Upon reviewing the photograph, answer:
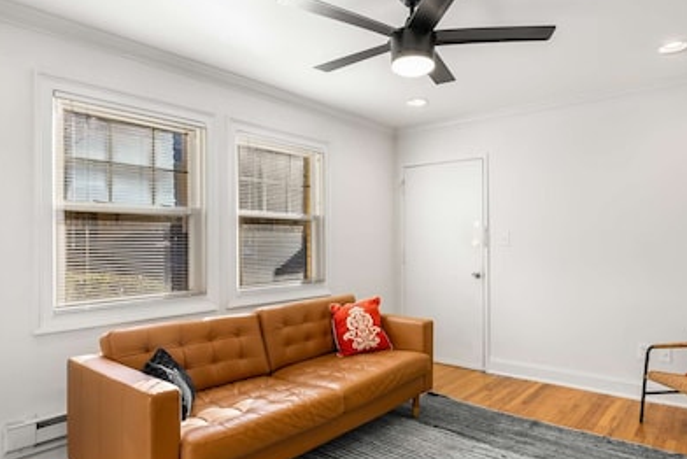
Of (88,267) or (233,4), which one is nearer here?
(233,4)

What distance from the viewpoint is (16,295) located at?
269 cm

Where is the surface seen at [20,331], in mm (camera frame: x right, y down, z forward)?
(-1713, 554, 2690)

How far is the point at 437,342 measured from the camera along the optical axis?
4.84 m

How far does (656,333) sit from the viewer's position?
3461 mm

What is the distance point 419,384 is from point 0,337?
250cm

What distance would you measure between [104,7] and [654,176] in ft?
12.8

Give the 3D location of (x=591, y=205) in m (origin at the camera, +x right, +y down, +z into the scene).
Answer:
(2.12, -0.20, 3.81)

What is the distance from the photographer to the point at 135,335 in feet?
8.70

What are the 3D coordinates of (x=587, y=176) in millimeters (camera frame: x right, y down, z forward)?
(2091, -452, 3825)

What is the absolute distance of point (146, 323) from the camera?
321 centimetres

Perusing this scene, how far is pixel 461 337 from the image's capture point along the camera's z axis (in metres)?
4.64

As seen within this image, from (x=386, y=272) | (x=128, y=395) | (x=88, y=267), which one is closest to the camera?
(x=128, y=395)

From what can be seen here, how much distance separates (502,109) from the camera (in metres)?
4.30

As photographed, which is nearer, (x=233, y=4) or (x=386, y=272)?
(x=233, y=4)

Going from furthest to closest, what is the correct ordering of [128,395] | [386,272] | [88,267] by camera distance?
1. [386,272]
2. [88,267]
3. [128,395]

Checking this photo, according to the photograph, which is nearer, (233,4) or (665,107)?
(233,4)

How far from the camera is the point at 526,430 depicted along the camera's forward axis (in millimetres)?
3024

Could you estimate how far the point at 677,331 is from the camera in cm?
337

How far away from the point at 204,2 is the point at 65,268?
1.73 m

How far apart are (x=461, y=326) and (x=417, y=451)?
201cm

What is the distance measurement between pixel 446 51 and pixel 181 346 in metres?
2.47

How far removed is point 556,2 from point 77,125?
2.83 m
